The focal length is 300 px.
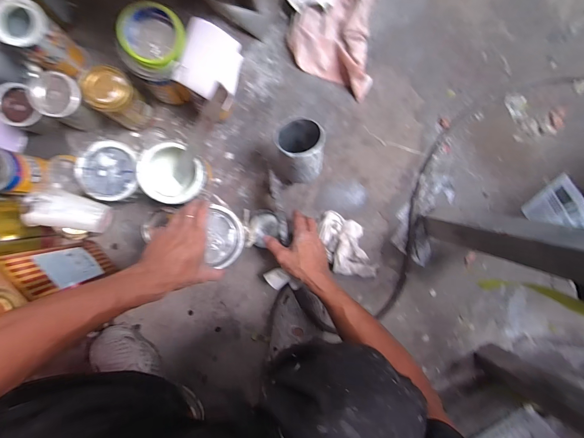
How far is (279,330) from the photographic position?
0.62m

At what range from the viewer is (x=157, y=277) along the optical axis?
1.291ft

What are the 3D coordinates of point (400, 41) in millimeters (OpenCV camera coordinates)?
(244, -399, 679)

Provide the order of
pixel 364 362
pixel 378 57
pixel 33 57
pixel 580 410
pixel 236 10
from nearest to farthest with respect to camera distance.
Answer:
pixel 364 362, pixel 580 410, pixel 33 57, pixel 236 10, pixel 378 57

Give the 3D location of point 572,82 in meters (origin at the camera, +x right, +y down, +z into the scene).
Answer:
(0.697, -0.338, 0.749)

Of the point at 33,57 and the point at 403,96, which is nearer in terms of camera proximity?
the point at 33,57

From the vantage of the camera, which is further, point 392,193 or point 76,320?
point 392,193

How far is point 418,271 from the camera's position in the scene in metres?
0.71

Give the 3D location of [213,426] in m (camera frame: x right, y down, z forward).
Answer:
(-0.168, 0.445, 0.646)

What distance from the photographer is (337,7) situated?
64.5cm

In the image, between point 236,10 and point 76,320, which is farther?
point 236,10

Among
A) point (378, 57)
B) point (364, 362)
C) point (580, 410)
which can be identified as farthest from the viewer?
point (378, 57)

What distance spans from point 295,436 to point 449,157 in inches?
26.63

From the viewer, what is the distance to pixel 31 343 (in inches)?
11.06

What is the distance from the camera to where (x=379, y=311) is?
694 millimetres

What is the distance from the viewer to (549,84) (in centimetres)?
75.4

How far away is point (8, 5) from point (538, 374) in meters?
1.10

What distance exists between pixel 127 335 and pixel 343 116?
64.4 cm

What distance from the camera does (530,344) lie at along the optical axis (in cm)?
71.8

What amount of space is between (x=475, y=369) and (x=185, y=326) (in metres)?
0.68

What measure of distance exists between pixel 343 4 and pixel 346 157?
0.32 m

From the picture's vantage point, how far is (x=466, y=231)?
1.737ft

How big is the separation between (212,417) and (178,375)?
0.378 ft
